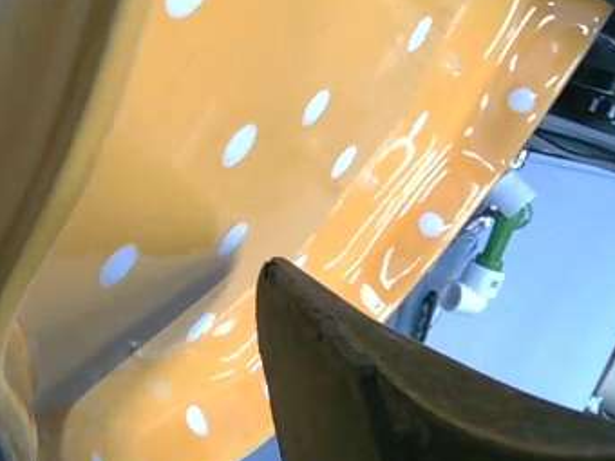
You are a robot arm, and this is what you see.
Which lies at the greater depth: the spot at pixel (136, 407) or the spot at pixel (147, 60)? Tell me briefly. -> Farther: the spot at pixel (136, 407)
Figure out the depth difference between the spot at pixel (275, 402) and the closer spot at pixel (136, 212)
Report lengths in centimetres. No need to be exact. Tell me briefly. -> Looks like 2 cm.
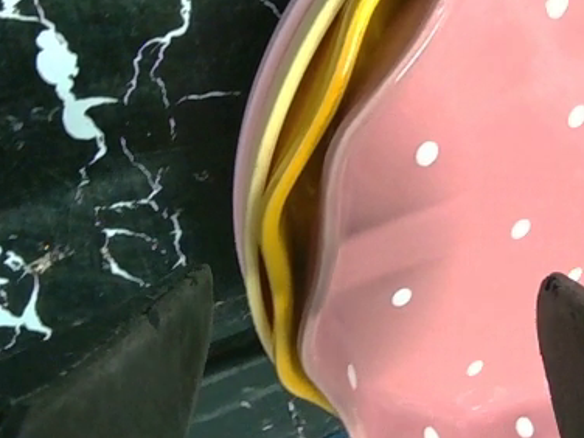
Which lies at the greater depth: the spot at pixel (413, 103) or the spot at pixel (67, 336)? Tell me briefly. -> Farther: the spot at pixel (413, 103)
